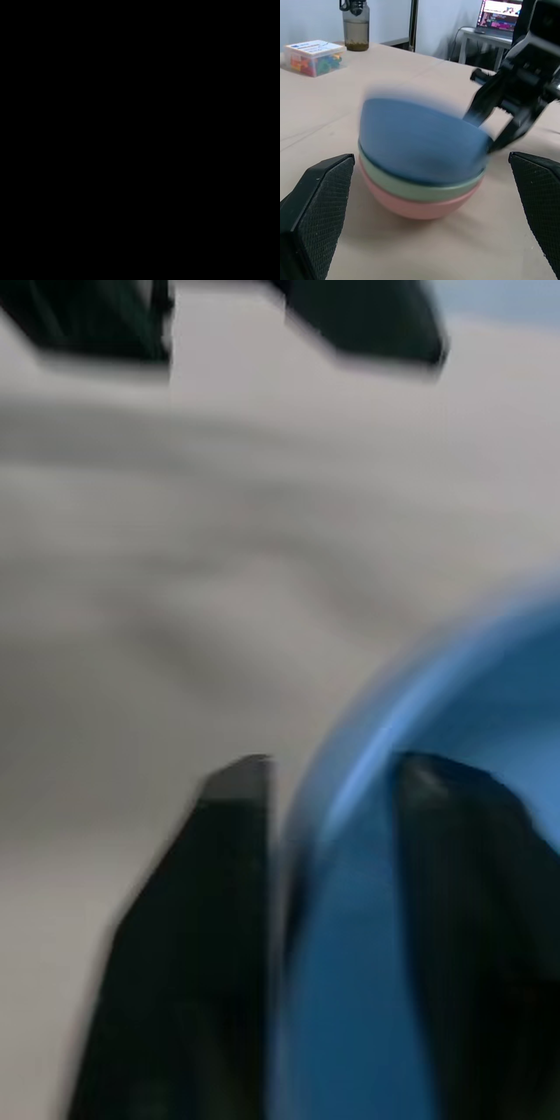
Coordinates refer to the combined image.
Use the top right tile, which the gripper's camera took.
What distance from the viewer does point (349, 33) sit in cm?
77.3

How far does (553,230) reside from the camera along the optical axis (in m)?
0.073

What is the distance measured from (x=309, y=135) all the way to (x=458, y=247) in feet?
0.906

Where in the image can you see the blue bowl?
[419, 141]

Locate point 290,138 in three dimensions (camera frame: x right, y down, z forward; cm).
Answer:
(-20.1, -0.1, 35.0)

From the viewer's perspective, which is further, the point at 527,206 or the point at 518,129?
the point at 518,129

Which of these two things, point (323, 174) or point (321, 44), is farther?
point (321, 44)

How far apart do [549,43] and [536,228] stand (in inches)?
6.70

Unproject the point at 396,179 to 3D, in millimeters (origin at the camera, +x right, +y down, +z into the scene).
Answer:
(-20, 33, 192)

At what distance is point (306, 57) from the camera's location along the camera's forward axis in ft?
1.826

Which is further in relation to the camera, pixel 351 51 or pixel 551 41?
pixel 351 51

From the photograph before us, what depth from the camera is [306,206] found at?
2.37 inches

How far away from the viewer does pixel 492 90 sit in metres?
0.222

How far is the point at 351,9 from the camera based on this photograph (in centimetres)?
73.0

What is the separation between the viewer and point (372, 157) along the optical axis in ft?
0.650

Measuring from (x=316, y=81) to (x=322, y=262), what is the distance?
1.808 ft

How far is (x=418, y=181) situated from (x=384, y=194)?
0.129 ft

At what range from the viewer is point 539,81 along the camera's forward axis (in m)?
0.204
